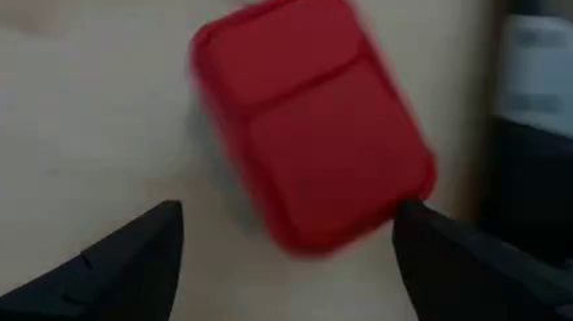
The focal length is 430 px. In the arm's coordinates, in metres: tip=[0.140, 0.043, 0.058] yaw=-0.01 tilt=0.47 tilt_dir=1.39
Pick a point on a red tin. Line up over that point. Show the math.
Red tin: at (308, 113)
Spot straight below the gripper: (291, 213)
Gap right in the image ~ 0.005 m
Gap up in the image ~ 0.027 m
Image right, in the arm's axes = (cos(yaw), sin(yaw)) = (cos(-0.01), sin(-0.01)) = (1.000, -0.010)
Image up, in the arm's axes = (-sin(yaw), cos(yaw)) = (0.010, 1.000)
Move = gap right * image right + gap up * image up = 0.005 * (1.000, -0.010) + 0.027 * (0.010, 1.000) = (0.005, 0.027) m
New position = tip + move = (0.140, 0.043) + (0.005, 0.027) = (0.145, 0.070) m
Length of the move = sqrt(0.005**2 + 0.027**2) = 0.027 m
Lined up before moving (within 0.02 m)? 0.027 >= 0.02, so no
